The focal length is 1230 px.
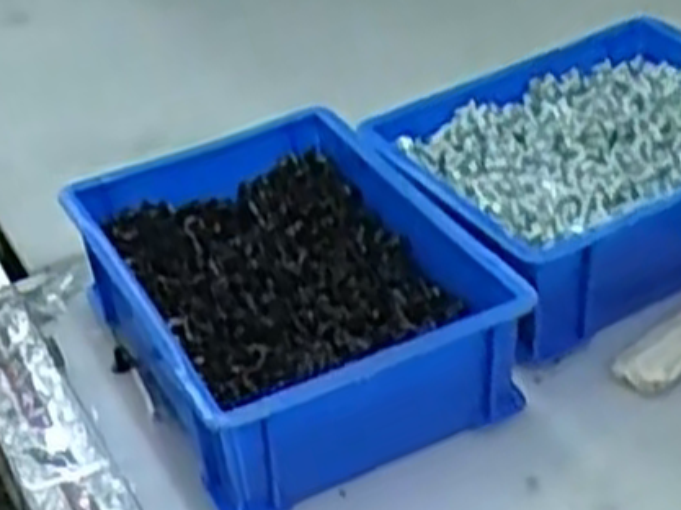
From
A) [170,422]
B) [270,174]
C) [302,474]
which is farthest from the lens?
[270,174]

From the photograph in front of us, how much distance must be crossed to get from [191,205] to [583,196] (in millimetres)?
193

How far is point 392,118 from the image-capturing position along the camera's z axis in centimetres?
62.1

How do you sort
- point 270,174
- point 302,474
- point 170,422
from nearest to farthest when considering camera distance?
point 302,474, point 170,422, point 270,174

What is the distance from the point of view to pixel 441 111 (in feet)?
2.08

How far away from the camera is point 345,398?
1.550 ft

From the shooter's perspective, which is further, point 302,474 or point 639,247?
point 639,247

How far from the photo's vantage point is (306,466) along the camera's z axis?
48.9 centimetres

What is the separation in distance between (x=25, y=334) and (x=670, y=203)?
0.31 metres

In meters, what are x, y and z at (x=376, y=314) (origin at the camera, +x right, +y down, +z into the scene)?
(0.016, 0.026, 0.539)

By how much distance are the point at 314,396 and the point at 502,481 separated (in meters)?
0.10

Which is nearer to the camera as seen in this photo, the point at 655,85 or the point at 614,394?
the point at 614,394

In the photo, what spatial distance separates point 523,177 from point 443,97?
66mm

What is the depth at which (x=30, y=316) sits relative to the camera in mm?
608

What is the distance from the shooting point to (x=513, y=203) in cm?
57.6

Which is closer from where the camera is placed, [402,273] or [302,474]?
[302,474]

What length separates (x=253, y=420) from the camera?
1.487 ft

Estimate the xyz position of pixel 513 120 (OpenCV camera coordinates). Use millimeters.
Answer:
(89, -69, 638)

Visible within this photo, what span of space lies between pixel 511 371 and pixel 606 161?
142 mm

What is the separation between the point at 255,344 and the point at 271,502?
0.07 m

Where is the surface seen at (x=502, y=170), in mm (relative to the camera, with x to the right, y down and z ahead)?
(79, -41, 606)

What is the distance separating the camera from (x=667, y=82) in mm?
660

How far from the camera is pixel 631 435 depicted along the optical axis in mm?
523
